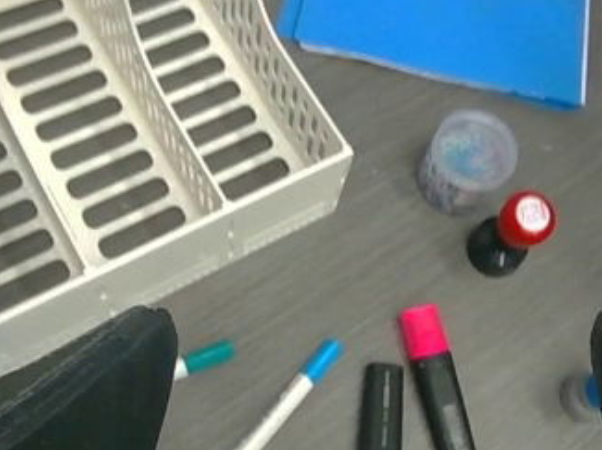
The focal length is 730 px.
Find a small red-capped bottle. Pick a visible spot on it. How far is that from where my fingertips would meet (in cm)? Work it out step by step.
Where the fingertips would meet: pixel (381, 322), depth ≈ 14.9 cm
Small red-capped bottle: pixel (501, 239), depth ≈ 49.8 cm
Ahead = object depth − fingertip depth = 49.8 − 14.9 = 34.9 cm
Right of the fingertips ≈ 7.4 cm
Down from the fingertips ≈ -1.4 cm
Total distance = √(ahead² + right² + down²) = √(34.9² + 7.4² + (-1.4)²) = 35.7 cm
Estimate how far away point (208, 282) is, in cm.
47.8
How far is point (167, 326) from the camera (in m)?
0.15
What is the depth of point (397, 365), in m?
0.47
